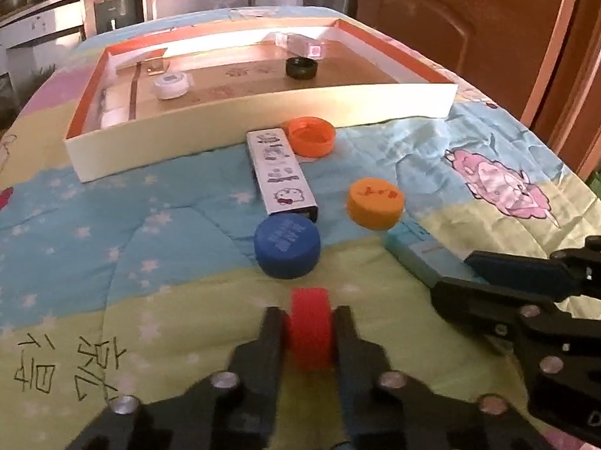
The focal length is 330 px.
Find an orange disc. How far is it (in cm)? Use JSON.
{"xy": [374, 201], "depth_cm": 16.3}
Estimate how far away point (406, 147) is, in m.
0.22
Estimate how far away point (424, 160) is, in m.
0.21
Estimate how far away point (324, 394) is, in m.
0.11
